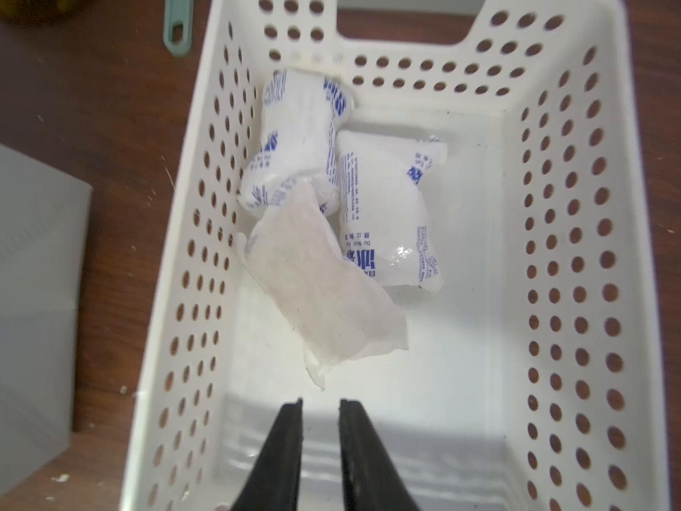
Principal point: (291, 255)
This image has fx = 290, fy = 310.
- position of the frosted ice pack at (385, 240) wrt camera, x right, y down, z forward, units inches?
= (1.9, -0.4, 7.2)
